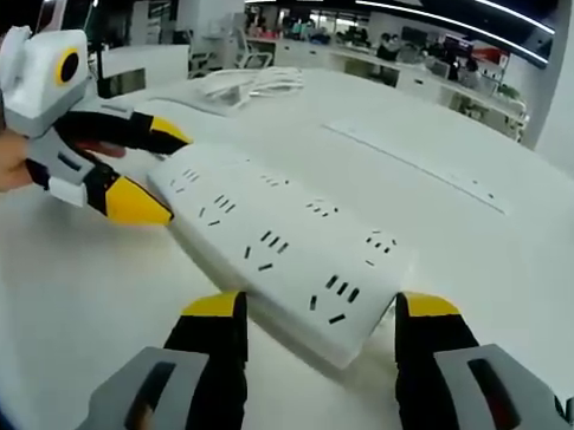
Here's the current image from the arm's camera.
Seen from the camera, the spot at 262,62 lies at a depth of 2721 millimetres.
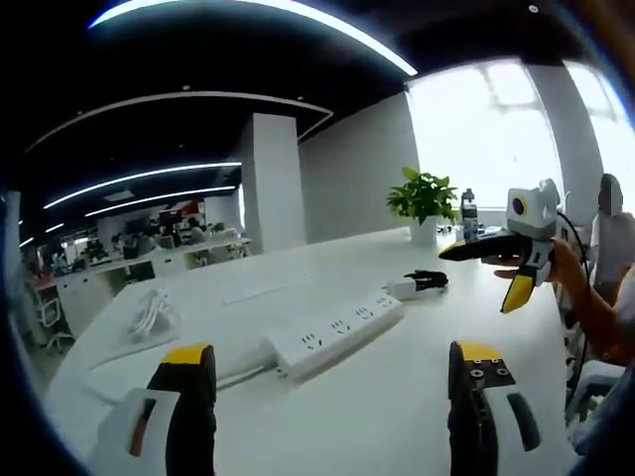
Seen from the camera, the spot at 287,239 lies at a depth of 3133 millimetres.
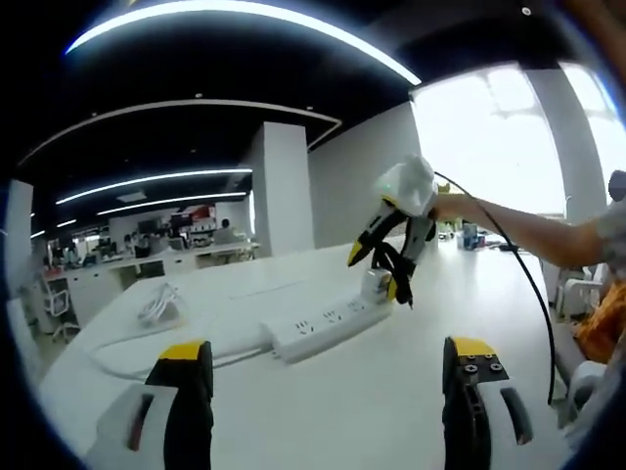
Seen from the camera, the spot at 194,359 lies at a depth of 74 millimetres.
